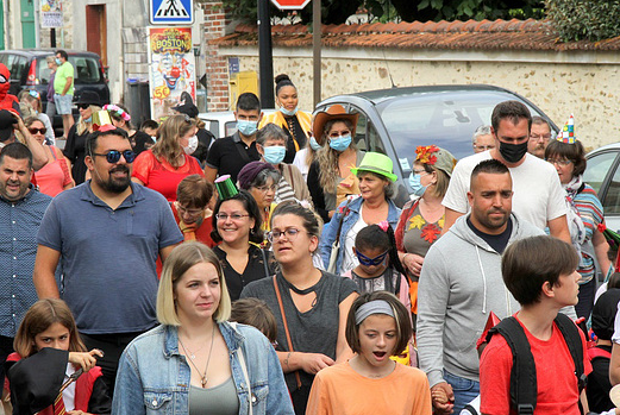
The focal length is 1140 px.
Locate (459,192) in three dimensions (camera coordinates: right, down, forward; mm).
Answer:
(865, -89, 6584)

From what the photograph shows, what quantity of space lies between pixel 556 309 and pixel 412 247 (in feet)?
10.1

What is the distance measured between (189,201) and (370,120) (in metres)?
2.87

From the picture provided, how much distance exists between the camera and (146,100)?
26295 mm

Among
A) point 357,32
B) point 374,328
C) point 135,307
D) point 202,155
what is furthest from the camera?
point 357,32

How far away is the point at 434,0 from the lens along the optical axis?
2055 centimetres

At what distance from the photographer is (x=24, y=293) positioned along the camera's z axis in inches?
262

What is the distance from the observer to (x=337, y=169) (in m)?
9.28

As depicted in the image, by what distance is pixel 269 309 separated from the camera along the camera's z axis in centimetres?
546

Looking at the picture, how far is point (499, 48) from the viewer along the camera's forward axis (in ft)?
52.7

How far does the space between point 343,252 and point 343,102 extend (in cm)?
361

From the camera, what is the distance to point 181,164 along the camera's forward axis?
9185 mm

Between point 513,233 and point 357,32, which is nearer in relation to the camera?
point 513,233

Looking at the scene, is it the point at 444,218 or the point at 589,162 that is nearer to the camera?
the point at 444,218

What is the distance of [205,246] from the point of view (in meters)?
4.51

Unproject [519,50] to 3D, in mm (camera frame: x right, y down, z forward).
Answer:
(2902, -2177, 15828)

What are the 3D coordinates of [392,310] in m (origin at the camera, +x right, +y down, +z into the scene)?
(0.37, 0.47, 5.13)

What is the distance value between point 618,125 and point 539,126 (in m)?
5.88

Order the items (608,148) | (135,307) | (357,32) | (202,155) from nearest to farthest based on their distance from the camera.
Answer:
(135,307)
(608,148)
(202,155)
(357,32)

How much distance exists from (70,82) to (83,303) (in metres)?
22.2

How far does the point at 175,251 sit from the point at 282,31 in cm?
1836

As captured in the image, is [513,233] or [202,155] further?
[202,155]

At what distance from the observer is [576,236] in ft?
24.3
